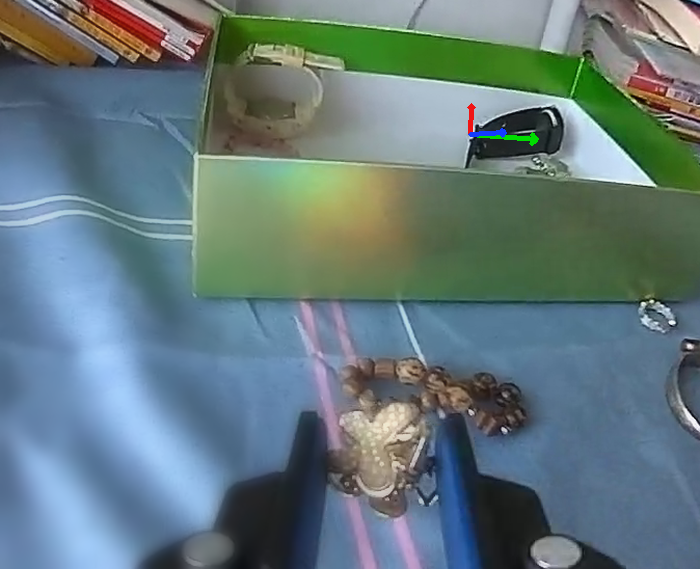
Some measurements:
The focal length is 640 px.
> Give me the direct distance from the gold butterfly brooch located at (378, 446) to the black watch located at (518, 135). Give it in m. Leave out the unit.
0.35
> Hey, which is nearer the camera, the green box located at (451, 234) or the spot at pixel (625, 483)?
spot at pixel (625, 483)
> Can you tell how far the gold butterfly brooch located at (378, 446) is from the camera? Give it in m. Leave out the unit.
0.12
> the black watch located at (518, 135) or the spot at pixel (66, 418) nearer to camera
spot at pixel (66, 418)
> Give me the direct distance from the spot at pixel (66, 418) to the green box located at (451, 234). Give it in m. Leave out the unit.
0.18
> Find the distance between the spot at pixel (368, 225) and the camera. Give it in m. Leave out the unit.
0.27
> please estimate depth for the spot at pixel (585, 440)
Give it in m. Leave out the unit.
0.25
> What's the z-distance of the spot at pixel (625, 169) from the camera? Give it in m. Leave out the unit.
0.39
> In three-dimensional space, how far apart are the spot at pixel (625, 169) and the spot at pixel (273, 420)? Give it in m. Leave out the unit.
0.29
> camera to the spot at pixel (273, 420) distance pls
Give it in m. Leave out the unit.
0.24
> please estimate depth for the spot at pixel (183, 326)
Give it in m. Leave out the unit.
0.27
